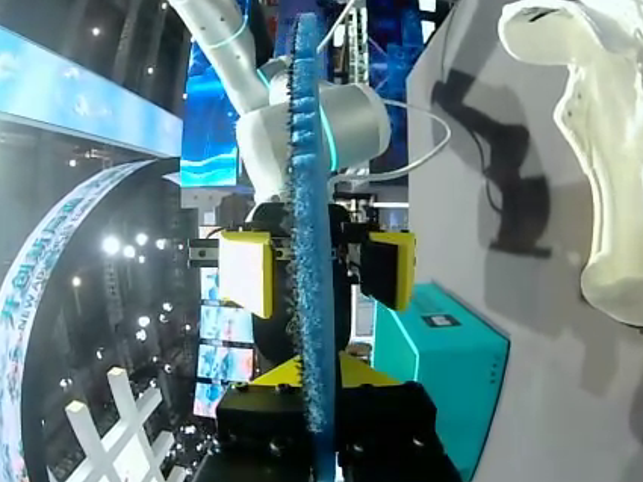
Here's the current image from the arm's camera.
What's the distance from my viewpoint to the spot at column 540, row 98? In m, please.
Approx. 0.292 metres.

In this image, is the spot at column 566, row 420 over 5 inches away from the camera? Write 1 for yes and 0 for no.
1

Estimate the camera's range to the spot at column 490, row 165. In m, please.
Approx. 0.444 metres.

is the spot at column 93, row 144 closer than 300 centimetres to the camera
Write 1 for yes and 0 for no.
0

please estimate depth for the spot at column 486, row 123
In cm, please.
Approx. 44.4 centimetres.

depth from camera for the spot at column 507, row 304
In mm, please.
Approx. 394 millimetres.

